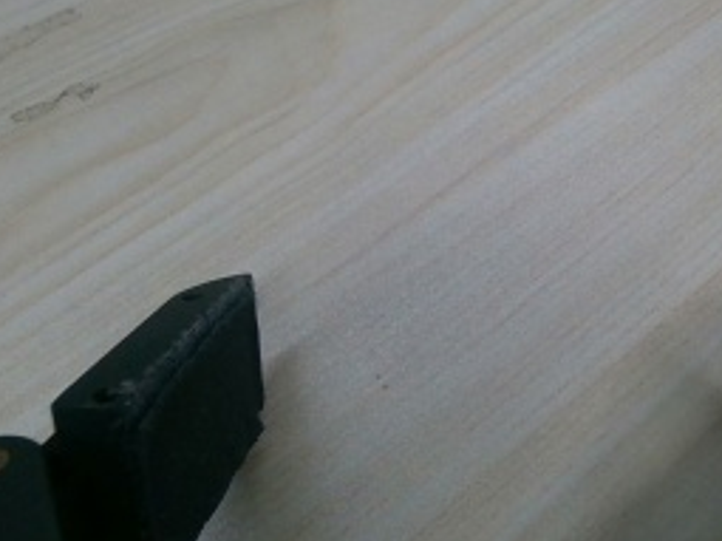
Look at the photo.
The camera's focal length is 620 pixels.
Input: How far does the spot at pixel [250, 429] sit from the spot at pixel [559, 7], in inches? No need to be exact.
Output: 5
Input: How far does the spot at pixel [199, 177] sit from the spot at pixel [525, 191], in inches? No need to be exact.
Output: 3
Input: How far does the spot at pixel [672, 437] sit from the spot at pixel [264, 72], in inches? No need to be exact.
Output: 5
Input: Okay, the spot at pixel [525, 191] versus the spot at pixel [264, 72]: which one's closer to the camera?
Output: spot at pixel [525, 191]
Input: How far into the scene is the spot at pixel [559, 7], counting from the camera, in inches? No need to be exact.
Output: 6
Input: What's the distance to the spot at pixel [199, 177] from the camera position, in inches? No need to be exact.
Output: 5
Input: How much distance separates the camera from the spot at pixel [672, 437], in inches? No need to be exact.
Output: 4
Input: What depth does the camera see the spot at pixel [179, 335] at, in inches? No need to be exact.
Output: 3
